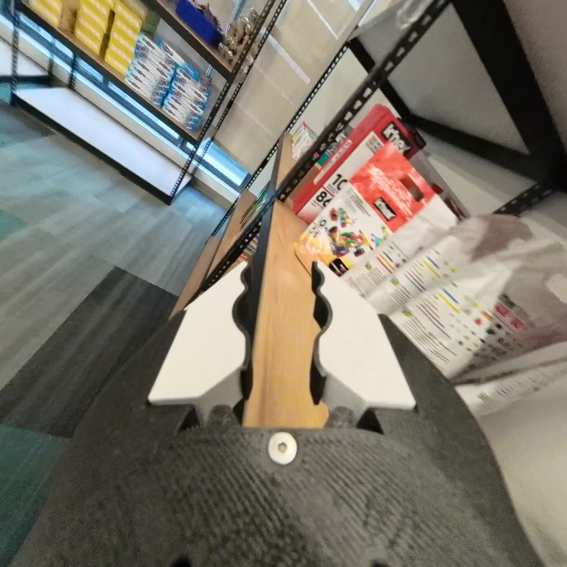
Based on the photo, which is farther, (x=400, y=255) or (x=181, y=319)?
(x=400, y=255)

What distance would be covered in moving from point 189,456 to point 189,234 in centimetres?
236.0

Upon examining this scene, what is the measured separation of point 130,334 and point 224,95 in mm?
1731

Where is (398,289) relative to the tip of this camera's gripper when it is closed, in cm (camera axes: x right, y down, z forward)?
(21.3, 2.5, 28.7)

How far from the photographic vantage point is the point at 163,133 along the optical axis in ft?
8.235

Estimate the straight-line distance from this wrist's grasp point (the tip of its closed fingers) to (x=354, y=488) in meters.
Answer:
0.121

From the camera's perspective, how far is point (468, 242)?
37.0 centimetres

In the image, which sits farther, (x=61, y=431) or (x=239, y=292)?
(x=61, y=431)

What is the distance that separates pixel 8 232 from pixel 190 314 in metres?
1.876

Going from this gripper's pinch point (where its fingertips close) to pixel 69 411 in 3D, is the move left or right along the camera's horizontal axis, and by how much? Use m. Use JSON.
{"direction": "left", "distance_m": 0.922}

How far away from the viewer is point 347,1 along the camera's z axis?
6.059 ft

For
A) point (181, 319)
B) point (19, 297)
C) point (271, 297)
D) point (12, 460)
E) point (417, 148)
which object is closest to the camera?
point (181, 319)

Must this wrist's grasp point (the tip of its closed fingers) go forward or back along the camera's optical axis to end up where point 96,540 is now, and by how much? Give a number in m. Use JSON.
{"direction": "back", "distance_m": 0.114}

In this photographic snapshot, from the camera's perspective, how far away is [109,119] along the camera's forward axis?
2262 millimetres

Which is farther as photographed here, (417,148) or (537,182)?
(537,182)

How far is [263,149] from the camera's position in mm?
2465

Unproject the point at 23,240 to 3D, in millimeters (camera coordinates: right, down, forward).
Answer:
(-1412, -234, 1294)

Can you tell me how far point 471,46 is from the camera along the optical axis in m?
0.568

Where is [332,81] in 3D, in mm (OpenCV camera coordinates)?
(440, -1793, 2114)

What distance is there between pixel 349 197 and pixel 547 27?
439 millimetres

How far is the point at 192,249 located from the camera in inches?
82.86

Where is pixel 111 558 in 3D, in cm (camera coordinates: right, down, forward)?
(-2.7, 4.3, 3.7)

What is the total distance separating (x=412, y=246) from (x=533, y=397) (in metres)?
0.463

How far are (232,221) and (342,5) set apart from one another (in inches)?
77.40

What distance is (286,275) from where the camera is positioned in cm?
52.3

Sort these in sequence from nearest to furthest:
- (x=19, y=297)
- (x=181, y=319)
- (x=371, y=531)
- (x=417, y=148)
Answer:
(x=371, y=531) < (x=181, y=319) < (x=417, y=148) < (x=19, y=297)

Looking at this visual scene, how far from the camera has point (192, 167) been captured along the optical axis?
2.625 metres
